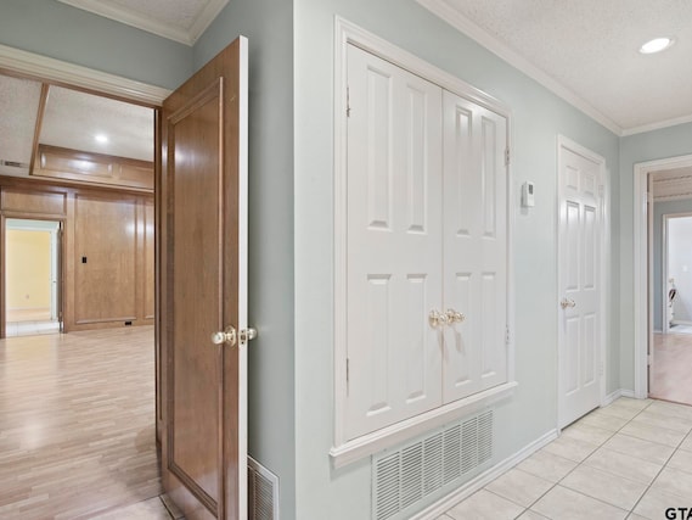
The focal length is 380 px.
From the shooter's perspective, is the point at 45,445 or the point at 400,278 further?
the point at 45,445

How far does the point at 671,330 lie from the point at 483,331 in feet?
26.0

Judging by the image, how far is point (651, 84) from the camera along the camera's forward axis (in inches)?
115

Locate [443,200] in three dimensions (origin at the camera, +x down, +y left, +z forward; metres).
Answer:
(-0.30, -0.50, 1.97)

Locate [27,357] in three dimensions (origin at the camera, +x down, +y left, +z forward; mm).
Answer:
(1320, 4323, 5140)

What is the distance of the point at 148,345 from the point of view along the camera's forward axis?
19.6 feet

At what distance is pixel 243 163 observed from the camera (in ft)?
4.93

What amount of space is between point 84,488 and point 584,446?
3209mm

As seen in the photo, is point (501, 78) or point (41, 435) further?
point (41, 435)

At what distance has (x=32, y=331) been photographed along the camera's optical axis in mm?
6990

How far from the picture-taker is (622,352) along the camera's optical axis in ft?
12.6

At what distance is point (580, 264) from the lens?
10.4ft

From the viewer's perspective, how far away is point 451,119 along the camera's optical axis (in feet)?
6.69

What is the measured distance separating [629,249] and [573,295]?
126cm

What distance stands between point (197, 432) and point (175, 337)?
50 cm

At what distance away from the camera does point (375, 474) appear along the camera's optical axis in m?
1.67

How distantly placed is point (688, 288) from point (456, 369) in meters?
9.30

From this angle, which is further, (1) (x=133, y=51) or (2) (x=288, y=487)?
(1) (x=133, y=51)

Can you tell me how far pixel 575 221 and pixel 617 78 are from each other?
1057 mm

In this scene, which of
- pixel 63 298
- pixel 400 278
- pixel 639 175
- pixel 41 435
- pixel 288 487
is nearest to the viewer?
pixel 288 487

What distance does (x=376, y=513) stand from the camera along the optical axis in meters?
1.67

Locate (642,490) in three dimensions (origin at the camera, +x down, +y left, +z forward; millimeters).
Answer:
(1280, -1652, 2161)

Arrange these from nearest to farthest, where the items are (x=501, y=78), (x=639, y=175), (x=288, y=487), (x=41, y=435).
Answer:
(x=288, y=487)
(x=501, y=78)
(x=41, y=435)
(x=639, y=175)
